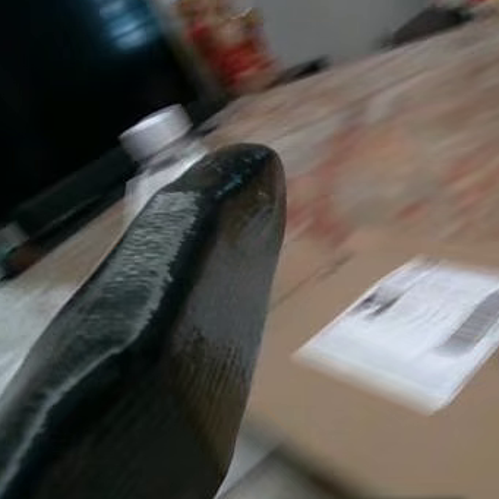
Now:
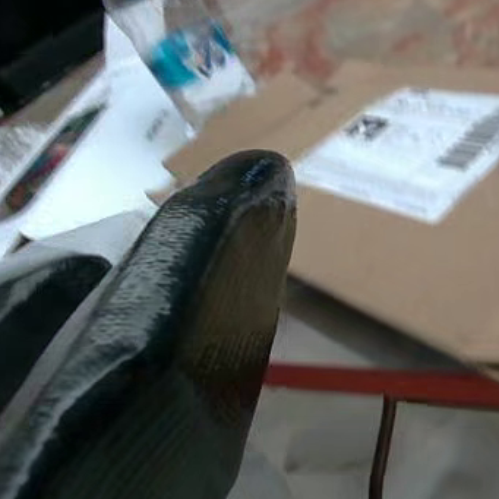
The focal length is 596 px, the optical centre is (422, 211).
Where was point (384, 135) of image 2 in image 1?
[392, 313]
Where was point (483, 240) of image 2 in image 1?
[484, 434]
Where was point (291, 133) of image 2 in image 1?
[304, 305]
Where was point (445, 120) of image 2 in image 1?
[450, 299]
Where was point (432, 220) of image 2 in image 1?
[434, 409]
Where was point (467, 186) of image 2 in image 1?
[468, 373]
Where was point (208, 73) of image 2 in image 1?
hidden
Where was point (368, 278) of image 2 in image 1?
[376, 472]
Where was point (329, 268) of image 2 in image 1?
[341, 459]
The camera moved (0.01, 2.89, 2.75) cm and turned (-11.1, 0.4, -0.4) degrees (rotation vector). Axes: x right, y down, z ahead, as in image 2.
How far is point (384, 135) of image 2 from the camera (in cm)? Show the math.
Same point in image 1: (392, 313)
Lens distortion: small
With the camera's turn undone = (392, 313) rotated by (11.1, -0.4, 0.4) degrees = (388, 196)
Disparity in y = 196 - 135 = 61 px
Pixels from centre = 196 - 211 = -15 px
Depth = (focal length * move down - pixels from centre * move ahead) / disparity = (596 * 2.89 - (-15) * 2.75) / 61 = (1722.44 - (-41.25)) / 61 = 1763.69 / 61 = 28.9 cm
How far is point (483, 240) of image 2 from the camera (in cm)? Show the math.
Same point in image 1: (484, 434)
Lens distortion: small
With the camera's turn undone = (484, 434) rotated by (11.1, -0.4, 0.4) degrees = (476, 310)
Disparity in y = 310 - 240 = 70 px
Pixels from centre = 310 - 211 = 99 px
Depth = (focal length * move down - pixels from centre * move ahead) / disparity = (596 * 2.89 - 99 * 2.75) / 70 = (1722.44 - 272.25) / 70 = 1450.19 / 70 = 20.7 cm
